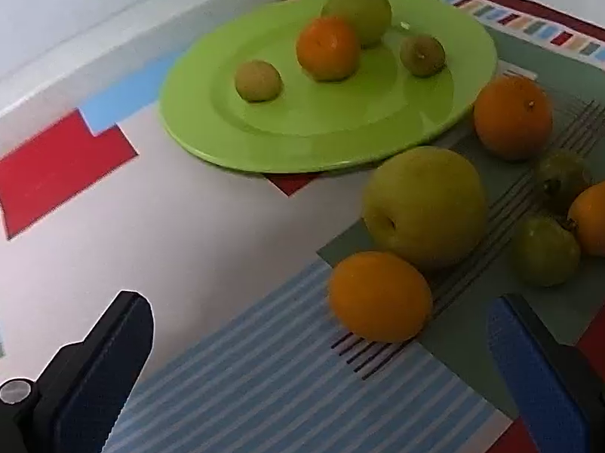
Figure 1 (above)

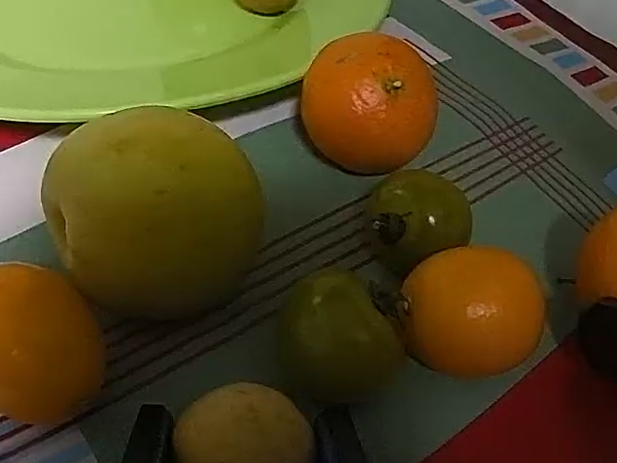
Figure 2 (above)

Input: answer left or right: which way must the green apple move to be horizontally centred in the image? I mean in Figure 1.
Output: left
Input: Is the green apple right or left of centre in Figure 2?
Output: left
